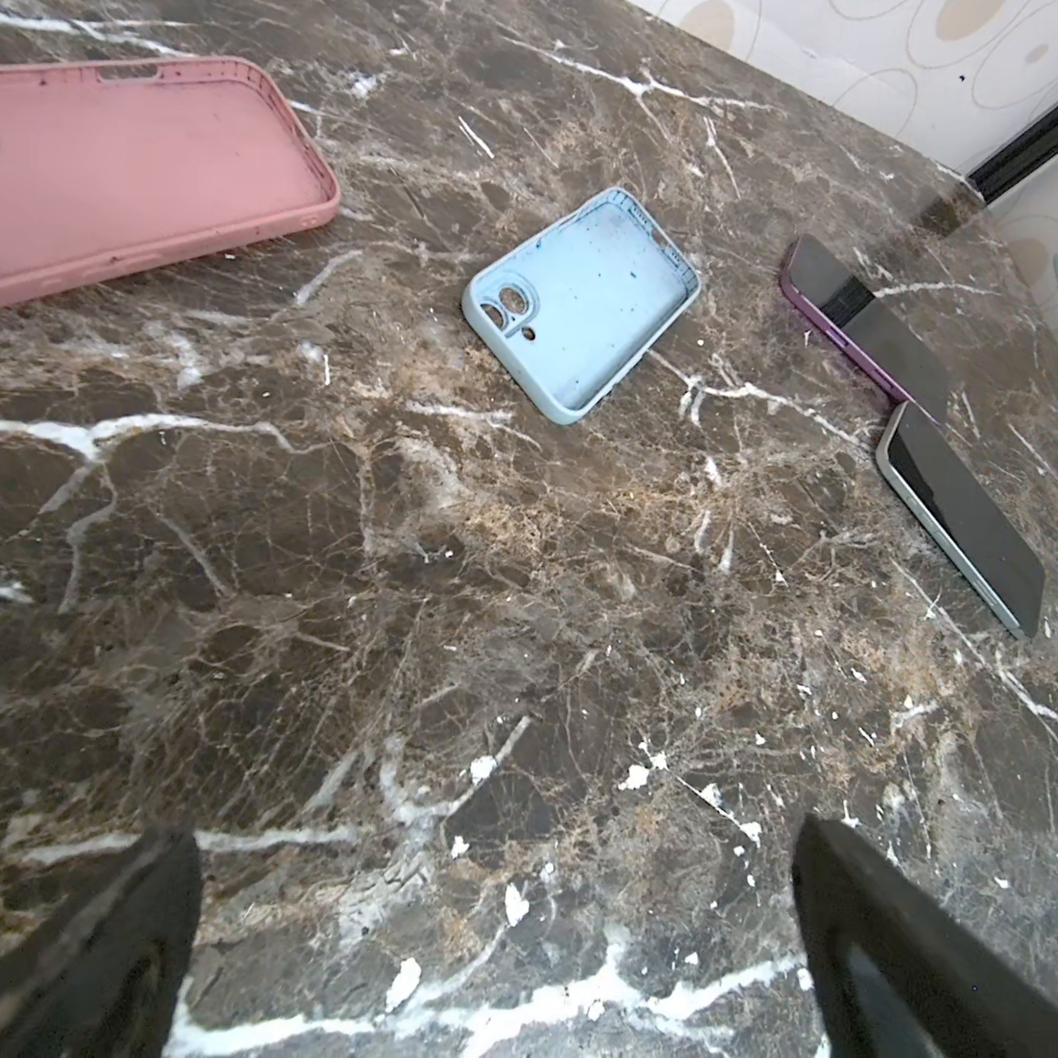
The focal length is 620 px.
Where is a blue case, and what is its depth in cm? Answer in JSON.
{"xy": [601, 278], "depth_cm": 31.9}
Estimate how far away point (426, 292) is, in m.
0.27
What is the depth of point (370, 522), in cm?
21.8
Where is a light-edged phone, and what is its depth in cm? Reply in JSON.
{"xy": [924, 469], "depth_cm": 38.1}
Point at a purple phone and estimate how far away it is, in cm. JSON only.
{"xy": [820, 286], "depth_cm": 41.0}
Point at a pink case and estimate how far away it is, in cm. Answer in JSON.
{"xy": [137, 164], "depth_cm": 22.3}
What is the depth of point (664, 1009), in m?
0.20
